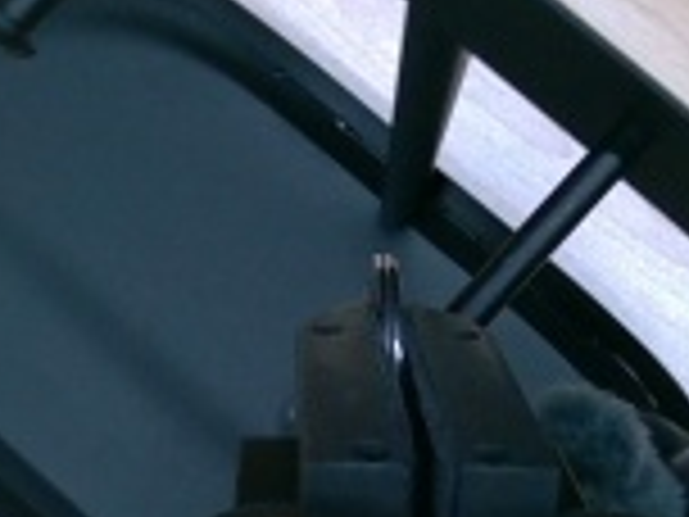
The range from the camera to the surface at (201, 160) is 0.308m.
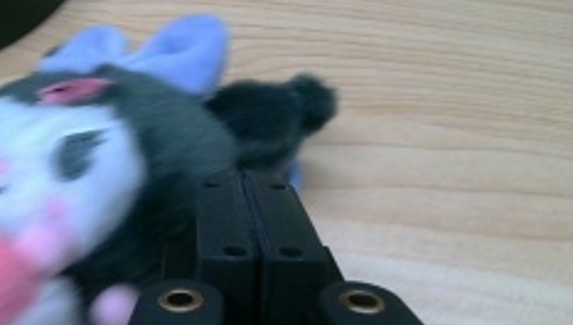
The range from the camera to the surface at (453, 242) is 0.153m.
